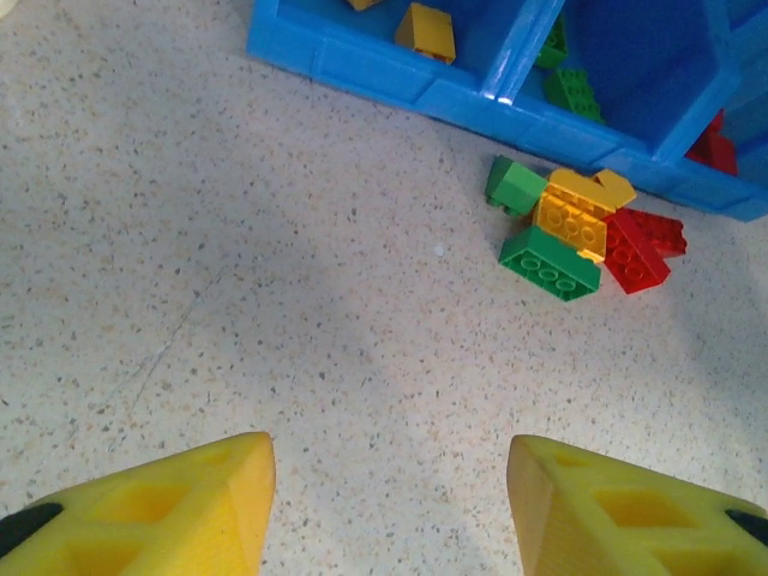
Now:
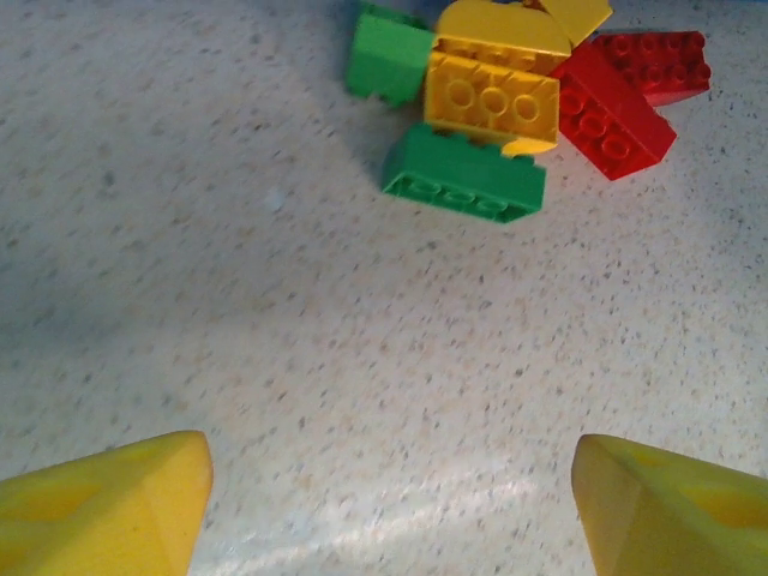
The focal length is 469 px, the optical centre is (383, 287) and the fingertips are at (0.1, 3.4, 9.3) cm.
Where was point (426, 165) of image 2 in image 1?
[538, 247]
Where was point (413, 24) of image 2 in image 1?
[537, 173]
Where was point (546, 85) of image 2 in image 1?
[599, 225]
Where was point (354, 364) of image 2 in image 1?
[473, 363]
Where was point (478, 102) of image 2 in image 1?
[563, 224]
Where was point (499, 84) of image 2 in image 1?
[574, 218]
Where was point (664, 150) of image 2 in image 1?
[663, 277]
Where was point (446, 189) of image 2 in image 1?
[543, 266]
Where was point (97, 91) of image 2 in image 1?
[357, 164]
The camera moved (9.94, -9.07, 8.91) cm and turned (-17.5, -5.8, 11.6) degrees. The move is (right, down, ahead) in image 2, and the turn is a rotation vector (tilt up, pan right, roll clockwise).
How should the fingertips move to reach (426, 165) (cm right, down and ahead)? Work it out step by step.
In image 1: (538, 247)
Lens distortion: small
Corrected for the turn = (538, 247) rotated by (17.5, 5.8, -11.6) degrees = (581, 49)
Disparity in x = 581 - 426 = 155 px
Pixels from centre = 581 - 383 = 198 px
Depth = (focal length * move right - pixels from centre * move ahead) / disparity = (469 * 9.94 - 198 * 8.91) / 155 = (4661.86 - 1764.18) / 155 = 2897.68 / 155 = 18.7 cm
Right of the camera = (x - centre x) * depth / focal length = (426 - 383) * 18.7 / 469 = 1.7 cm
Down from the camera = (y - centre y) * depth / focal length = (165 - 287) * 18.7 / 469 = -4.9 cm
From the fingertips = (right, down, depth) - fingertips = (1.7, -4.9, 18.7) - (0.1, 3.4, 9.3) = (1.6, -8.3, 9.4) cm
Is that point where the fingertips would close? no
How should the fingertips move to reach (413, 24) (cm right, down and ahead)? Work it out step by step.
In image 1: (537, 173)
Lens distortion: small
Corrected for the turn = (537, 173) rotated by (17.5, 5.8, -11.6) degrees = (572, -47)
Disparity in x = 572 - 413 = 159 px
Pixels from centre = 572 - 383 = 189 px
Depth = (focal length * move right - pixels from centre * move ahead) / disparity = (469 * 9.94 - 189 * 8.91) / 159 = (4661.86 - 1683.99) / 159 = 2977.87 / 159 = 18.7 cm
Right of the camera = (x - centre x) * depth / focal length = (413 - 383) * 18.7 / 469 = 1.2 cm
Down from the camera = (y - centre y) * depth / focal length = (24 - 287) * 18.7 / 469 = -10.5 cm
From the fingertips = (right, down, depth) - fingertips = (1.2, -10.5, 18.7) - (0.1, 3.4, 9.3) = (1.1, -13.9, 9.4) cm
Is that point where the fingertips would close? no
